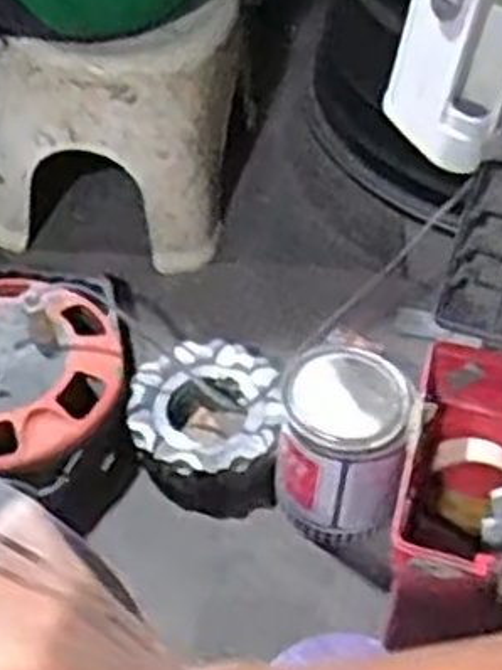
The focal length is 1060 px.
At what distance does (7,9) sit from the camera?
2.798 feet

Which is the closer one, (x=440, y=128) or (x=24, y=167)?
(x=440, y=128)

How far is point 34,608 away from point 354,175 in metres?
0.82

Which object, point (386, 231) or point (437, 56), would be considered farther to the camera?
point (386, 231)

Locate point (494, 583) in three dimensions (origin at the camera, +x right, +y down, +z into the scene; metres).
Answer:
(0.157, 0.160, 0.688)

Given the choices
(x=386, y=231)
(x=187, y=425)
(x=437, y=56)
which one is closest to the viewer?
(x=437, y=56)

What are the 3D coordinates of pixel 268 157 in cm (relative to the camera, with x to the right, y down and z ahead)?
(1.9, -19.3, 115.4)

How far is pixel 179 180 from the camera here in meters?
0.98

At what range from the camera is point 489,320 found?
81.4 cm

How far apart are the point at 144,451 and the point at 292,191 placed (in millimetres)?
384

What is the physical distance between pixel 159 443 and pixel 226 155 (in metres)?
0.33

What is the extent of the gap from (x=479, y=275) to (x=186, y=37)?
34.2 centimetres

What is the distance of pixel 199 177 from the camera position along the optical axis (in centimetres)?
99.3

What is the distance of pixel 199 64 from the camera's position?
3.058ft

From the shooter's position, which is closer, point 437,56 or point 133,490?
point 437,56

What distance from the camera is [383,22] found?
1021 mm

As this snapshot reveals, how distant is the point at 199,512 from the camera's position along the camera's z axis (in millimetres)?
875

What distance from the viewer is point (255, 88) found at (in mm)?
1137

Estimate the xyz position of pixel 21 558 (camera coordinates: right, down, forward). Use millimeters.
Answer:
(-87, 85, 407)

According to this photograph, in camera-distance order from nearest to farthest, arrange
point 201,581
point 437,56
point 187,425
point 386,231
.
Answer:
point 437,56 < point 201,581 < point 187,425 < point 386,231

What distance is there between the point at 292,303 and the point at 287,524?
249mm

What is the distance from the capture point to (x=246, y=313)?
40.67 inches

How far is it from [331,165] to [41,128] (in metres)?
0.34
